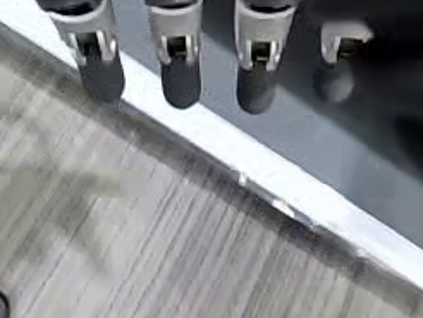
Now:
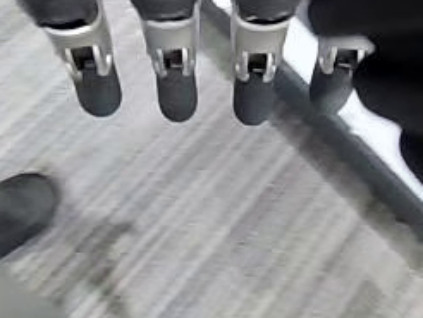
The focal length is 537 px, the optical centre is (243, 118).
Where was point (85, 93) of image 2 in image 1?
on the gripper
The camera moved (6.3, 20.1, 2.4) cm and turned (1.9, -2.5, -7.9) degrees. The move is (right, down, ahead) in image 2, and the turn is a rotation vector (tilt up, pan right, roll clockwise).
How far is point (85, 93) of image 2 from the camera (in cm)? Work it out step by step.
In image 1: it moves with the camera, so can't triangulate
Estimated depth ≈ 18.0 cm
